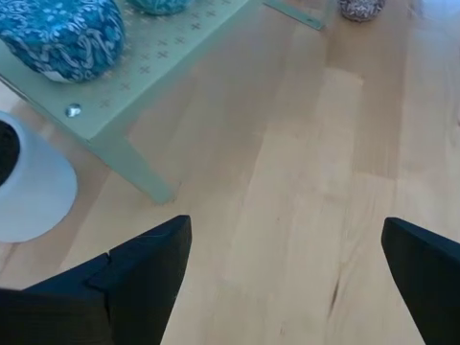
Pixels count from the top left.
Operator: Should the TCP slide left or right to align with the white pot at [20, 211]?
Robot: Left.
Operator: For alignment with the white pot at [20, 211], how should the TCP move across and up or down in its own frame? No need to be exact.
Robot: 20 cm to the left, then 6 cm down.
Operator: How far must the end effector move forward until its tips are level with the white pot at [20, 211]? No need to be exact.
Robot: About 12 cm.
